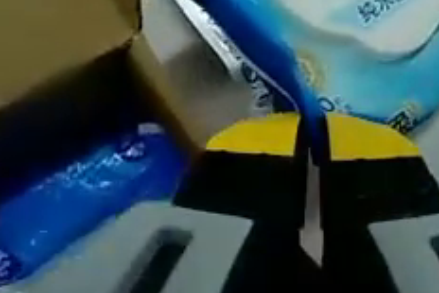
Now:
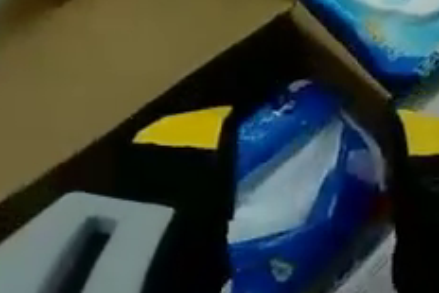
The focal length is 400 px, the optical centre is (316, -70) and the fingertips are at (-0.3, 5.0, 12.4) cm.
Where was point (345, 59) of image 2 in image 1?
[191, 124]
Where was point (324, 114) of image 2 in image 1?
[166, 178]
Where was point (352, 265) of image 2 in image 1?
out of view
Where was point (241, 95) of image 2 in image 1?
[83, 124]
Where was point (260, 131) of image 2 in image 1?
[97, 176]
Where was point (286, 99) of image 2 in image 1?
[133, 141]
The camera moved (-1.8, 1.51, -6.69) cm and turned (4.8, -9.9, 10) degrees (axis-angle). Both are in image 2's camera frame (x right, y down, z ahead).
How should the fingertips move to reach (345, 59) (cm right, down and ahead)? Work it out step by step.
In image 1: (191, 124)
Lens distortion: too large to triangulate
Estimated depth ≈ 16.6 cm
Right of the camera ≈ 1.3 cm
Down from the camera ≈ 5.6 cm
Offset = (right, down, depth) - fingertips = (1.3, 5.6, 16.6) - (-0.3, 5.0, 12.4) = (1.6, 0.6, 4.2) cm
Would closing now pinch that exact spot? no
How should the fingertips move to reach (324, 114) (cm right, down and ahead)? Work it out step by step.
In image 1: (166, 178)
Lens distortion: too large to triangulate
Estimated depth ≈ 18.8 cm
Right of the camera ≈ 0.4 cm
Down from the camera ≈ 9.4 cm
Offset = (right, down, depth) - fingertips = (0.4, 9.4, 18.8) - (-0.3, 5.0, 12.4) = (0.7, 4.4, 6.4) cm
Would closing now pinch that exact spot? no
